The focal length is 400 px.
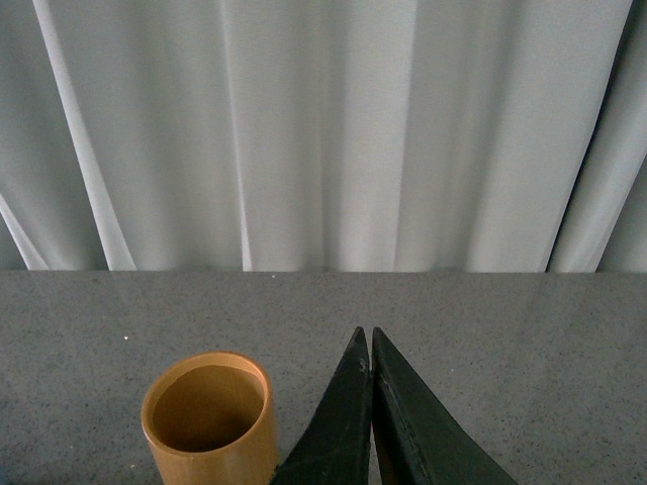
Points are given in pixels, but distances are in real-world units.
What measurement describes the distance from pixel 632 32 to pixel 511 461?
0.479 metres

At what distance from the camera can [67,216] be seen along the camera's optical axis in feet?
1.832

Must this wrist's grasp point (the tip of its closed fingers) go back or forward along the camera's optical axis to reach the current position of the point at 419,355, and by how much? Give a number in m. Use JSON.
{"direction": "forward", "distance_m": 0.359}

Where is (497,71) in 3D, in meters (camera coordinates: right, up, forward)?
(0.200, 0.203, 0.459)

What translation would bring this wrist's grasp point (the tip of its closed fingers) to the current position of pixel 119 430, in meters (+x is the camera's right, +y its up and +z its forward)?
(-0.203, -0.152, 0.280)

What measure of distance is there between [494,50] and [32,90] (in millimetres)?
544

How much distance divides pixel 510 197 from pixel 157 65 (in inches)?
18.41

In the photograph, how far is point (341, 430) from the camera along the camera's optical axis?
6.6cm

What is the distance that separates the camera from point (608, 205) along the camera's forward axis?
53.0cm

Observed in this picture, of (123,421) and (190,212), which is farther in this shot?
(190,212)

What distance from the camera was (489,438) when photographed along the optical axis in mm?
374

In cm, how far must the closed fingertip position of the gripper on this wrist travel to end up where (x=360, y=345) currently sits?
0.9

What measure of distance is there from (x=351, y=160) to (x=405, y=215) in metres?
0.105

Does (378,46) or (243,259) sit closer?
(378,46)

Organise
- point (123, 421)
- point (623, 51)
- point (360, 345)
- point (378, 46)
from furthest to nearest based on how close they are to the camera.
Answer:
point (623, 51) > point (378, 46) > point (123, 421) > point (360, 345)

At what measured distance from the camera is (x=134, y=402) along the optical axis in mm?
405

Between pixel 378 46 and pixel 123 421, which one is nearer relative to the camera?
pixel 123 421

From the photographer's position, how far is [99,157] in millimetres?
482

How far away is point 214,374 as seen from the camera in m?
0.287

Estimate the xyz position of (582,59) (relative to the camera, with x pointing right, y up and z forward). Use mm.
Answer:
(283, 206, 435)

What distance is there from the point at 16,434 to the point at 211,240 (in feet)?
1.053

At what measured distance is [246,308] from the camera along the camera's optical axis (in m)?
0.525

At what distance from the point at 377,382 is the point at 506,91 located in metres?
0.482

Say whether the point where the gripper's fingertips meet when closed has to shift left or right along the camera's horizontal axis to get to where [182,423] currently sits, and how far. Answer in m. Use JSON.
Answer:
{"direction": "left", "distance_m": 0.108}

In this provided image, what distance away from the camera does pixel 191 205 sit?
570 millimetres

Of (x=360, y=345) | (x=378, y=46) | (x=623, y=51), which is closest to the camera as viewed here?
(x=360, y=345)

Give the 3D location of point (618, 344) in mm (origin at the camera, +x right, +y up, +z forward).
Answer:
(350, -115, 475)
